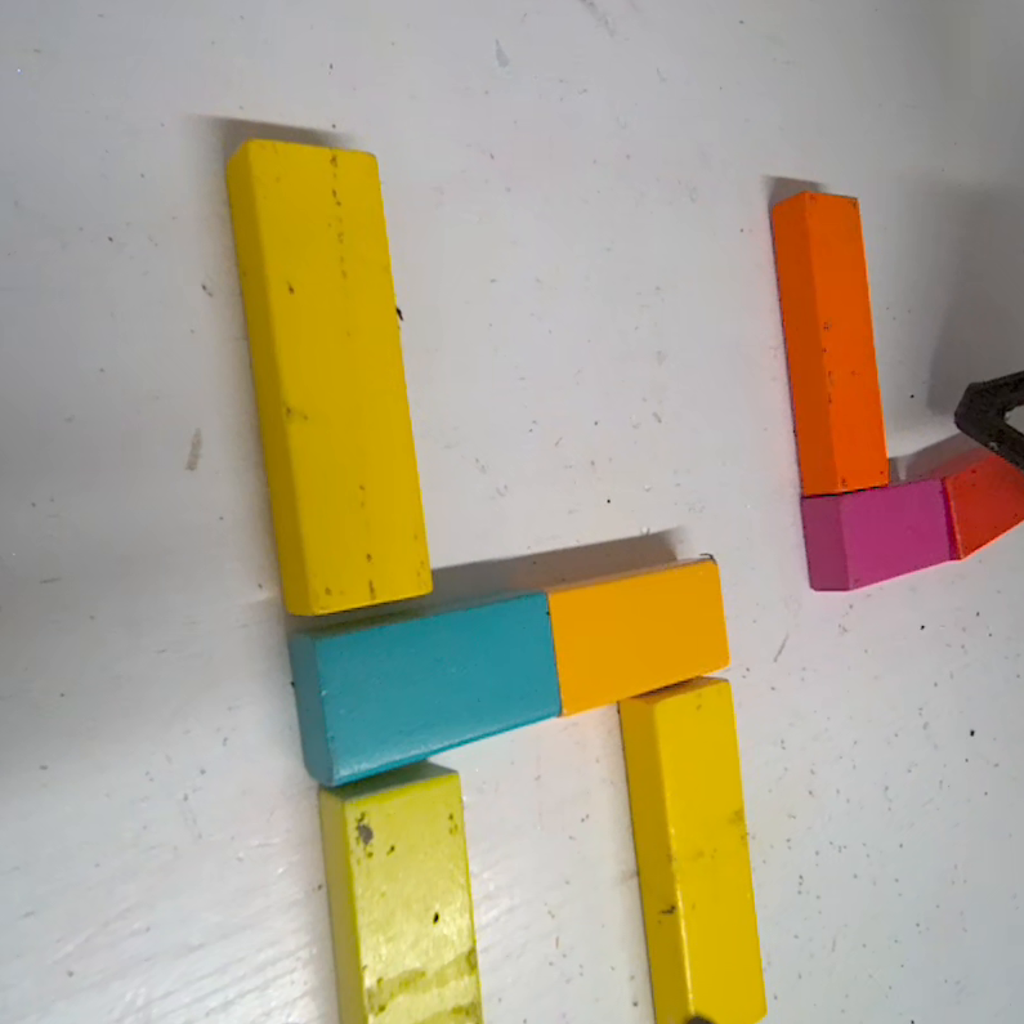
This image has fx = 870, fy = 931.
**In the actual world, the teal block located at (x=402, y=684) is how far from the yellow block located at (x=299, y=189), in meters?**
0.098

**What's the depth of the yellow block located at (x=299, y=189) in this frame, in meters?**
0.177

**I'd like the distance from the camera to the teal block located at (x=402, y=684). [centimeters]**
18.5

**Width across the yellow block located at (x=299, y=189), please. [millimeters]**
31

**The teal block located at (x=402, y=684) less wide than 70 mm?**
yep

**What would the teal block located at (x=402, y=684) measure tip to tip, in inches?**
2.4

